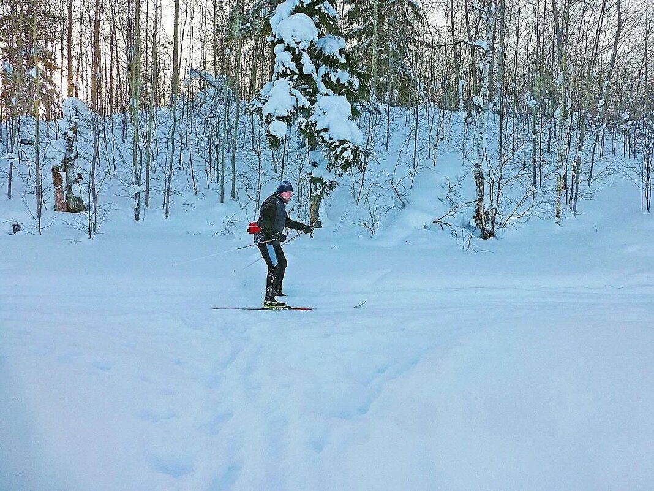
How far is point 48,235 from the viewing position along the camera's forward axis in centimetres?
1112

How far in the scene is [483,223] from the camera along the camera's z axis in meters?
12.3

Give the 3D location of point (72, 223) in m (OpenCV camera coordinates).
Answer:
(-7.14, -0.62, 12.21)

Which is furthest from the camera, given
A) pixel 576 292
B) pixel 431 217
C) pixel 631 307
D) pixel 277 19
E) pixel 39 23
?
pixel 39 23

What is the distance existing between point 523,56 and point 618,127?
21.5 feet

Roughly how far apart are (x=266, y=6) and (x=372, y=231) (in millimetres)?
8602

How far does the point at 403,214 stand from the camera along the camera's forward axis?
1371 centimetres

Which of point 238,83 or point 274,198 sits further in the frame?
point 238,83

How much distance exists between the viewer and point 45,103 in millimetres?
16078

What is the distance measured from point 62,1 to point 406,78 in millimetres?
13988

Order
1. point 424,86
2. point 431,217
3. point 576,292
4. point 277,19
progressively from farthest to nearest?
point 424,86 → point 431,217 → point 277,19 → point 576,292

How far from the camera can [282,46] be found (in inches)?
447

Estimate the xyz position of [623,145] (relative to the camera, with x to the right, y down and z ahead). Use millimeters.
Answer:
(13739, -4622, 20141)

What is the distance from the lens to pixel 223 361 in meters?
4.30

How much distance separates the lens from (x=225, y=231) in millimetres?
12555

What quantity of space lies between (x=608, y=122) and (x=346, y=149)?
1904 centimetres

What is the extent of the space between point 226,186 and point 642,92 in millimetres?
20854

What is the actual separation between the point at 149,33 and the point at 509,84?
57.6 feet

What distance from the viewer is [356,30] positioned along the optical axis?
17.5 meters

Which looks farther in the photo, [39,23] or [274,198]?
[39,23]

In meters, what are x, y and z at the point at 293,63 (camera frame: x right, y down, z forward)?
(-0.88, -4.78, 11.43)

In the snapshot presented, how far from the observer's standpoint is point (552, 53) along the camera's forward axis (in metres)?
16.5
